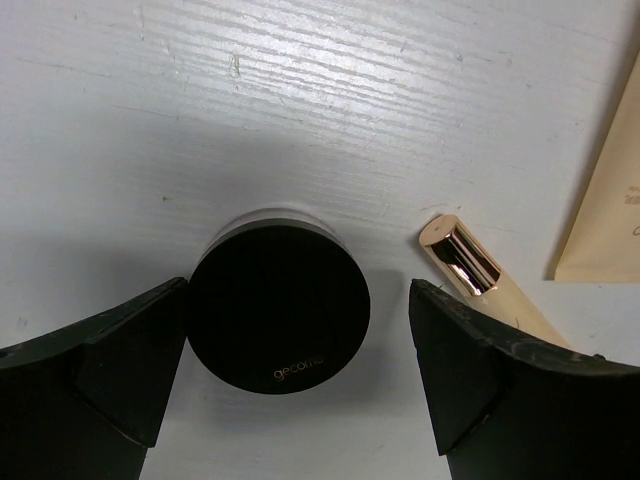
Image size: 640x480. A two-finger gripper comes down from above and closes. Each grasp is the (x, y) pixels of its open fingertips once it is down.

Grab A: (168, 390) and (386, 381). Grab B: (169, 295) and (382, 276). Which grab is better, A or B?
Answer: B

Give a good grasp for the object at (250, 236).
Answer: [[167, 299], [384, 282]]

